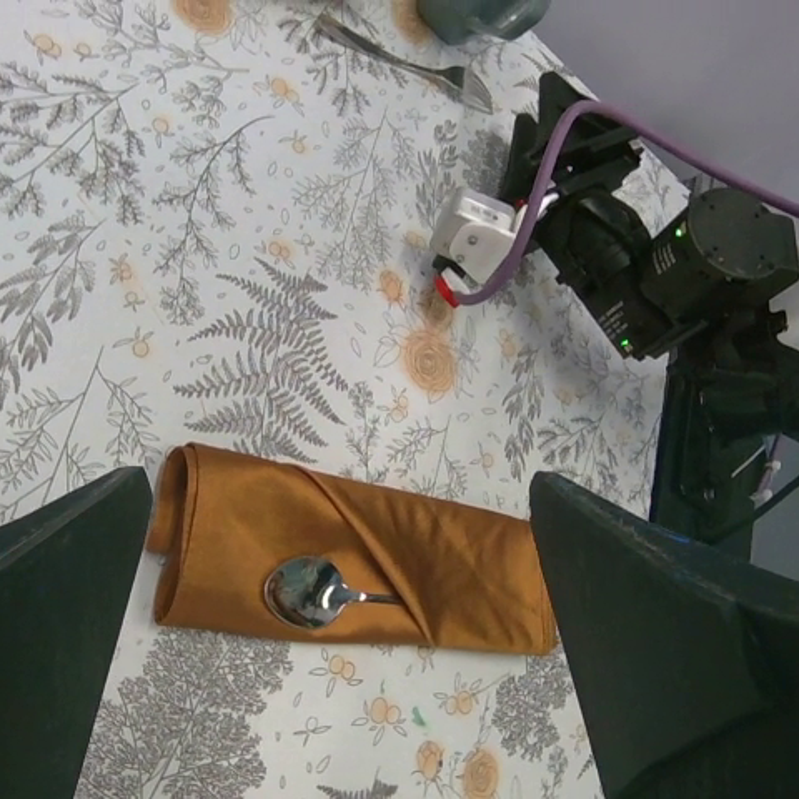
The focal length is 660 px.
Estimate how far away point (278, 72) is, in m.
0.423
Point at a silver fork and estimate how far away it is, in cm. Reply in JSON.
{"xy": [461, 82], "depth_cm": 51.9}
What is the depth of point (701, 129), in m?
0.669
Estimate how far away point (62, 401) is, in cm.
30.7
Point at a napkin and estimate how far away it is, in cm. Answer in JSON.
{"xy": [235, 515], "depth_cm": 30.8}
